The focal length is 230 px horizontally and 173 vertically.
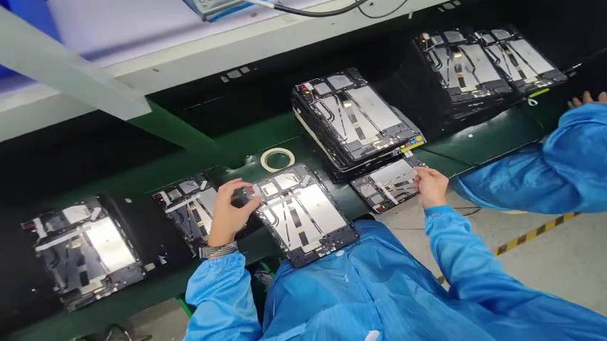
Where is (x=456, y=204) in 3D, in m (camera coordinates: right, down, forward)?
(0.943, 0.277, 1.319)

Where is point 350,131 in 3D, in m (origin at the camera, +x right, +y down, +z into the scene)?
(0.093, -0.103, 0.444)

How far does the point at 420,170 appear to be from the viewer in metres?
0.52

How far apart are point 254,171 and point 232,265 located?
0.38 meters

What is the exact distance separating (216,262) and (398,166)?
0.56 meters

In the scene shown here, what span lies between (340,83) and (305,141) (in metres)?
0.28

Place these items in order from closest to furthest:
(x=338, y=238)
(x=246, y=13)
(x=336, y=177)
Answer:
(x=246, y=13), (x=338, y=238), (x=336, y=177)

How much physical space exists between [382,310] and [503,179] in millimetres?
911

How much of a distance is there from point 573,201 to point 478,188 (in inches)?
10.92

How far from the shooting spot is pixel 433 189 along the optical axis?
0.48 meters

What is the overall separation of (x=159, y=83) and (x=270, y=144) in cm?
42.0

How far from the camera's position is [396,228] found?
1.36 meters

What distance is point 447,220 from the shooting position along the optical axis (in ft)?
1.39

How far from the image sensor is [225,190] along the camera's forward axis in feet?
1.57

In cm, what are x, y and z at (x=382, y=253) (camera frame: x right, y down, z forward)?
(16.0, 22.0, 44.6)

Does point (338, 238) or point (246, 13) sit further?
point (338, 238)

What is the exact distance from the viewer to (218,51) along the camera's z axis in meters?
0.33

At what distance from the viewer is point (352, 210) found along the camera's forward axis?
27.50 inches

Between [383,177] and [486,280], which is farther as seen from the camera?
[383,177]

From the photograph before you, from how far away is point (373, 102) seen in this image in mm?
461

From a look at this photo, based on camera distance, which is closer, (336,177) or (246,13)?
(246,13)

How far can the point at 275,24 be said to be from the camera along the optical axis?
32.4cm

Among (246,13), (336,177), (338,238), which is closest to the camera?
(246,13)
